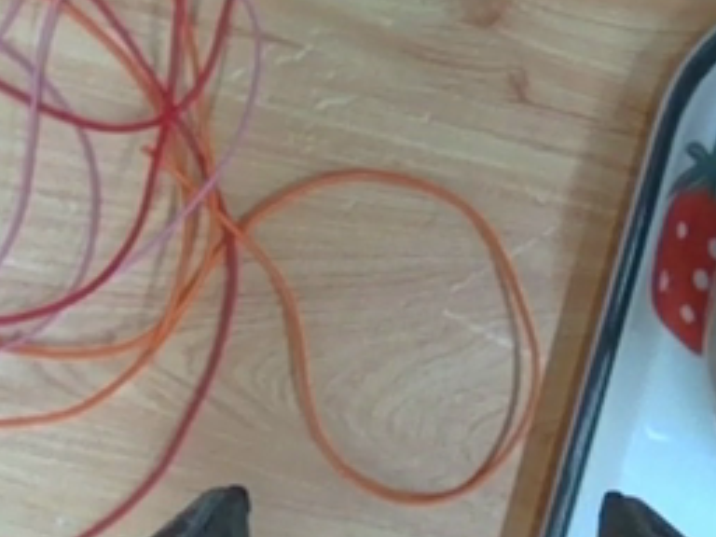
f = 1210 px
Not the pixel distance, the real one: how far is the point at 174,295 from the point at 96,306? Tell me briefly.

1.9 centimeters

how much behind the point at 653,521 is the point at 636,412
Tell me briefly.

Something like 20.2 centimeters.

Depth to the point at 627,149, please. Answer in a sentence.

It's roughly 32.4 centimeters from the lens.

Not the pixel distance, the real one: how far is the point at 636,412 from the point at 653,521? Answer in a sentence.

I get 20.7 centimeters.

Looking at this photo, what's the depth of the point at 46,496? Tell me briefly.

About 31.0 centimeters.

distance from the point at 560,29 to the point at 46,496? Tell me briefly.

Estimated: 17.9 centimeters.

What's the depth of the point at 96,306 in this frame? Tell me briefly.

Close to 30.6 centimeters.

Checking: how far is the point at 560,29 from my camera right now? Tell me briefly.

Roughly 31.6 centimeters.

